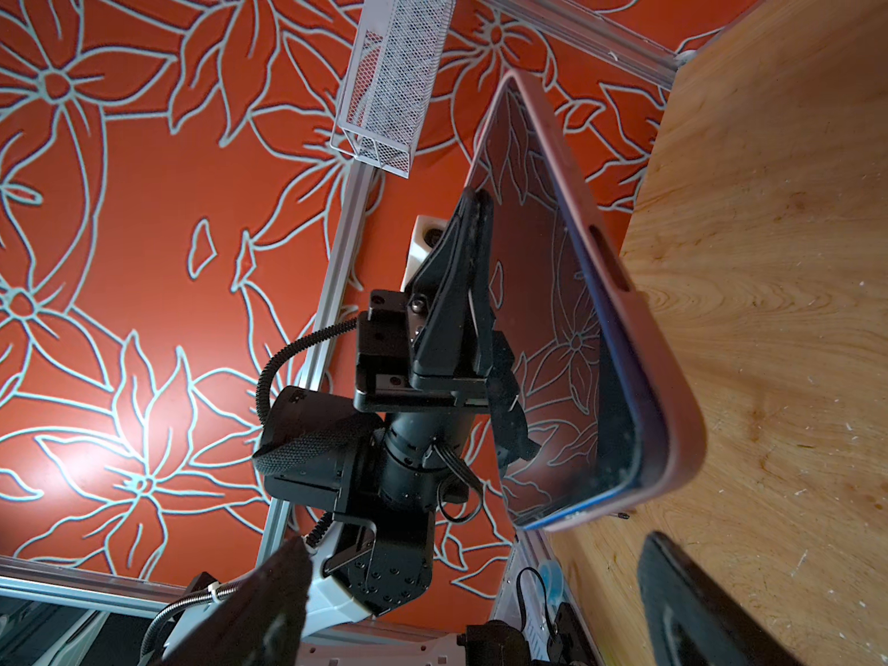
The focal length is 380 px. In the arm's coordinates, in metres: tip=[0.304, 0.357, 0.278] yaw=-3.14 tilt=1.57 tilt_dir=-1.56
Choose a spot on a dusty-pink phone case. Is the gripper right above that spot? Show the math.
Dusty-pink phone case: pixel (677, 434)
Where the gripper would land: right of the image
Offset right in the image ≈ 0.046 m, ignoring height (the point only appears left of the landing spot because of the viewpoint)
Offset up in the image ≈ 0.001 m
Image right, in the arm's axes = (cos(yaw), sin(yaw)) = (cos(-3.14), sin(-3.14)) = (-1.000, -0.002)
Image up, in the arm's axes = (-sin(yaw), cos(yaw)) = (0.002, -1.000)
Move = offset right * image right + offset up * image up = 0.046 * (-1.000, -0.002) + 0.001 * (0.002, -1.000) = (-0.046, -0.001) m
New position = tip + move = (0.304, 0.357) + (-0.046, -0.001) = (0.258, 0.356) m
Distance to move = sqrt((-0.046)^2 + (-0.001)^2) = 0.046 m
Lined up (within 0.02 m)? 0.046 >= 0.02, so no
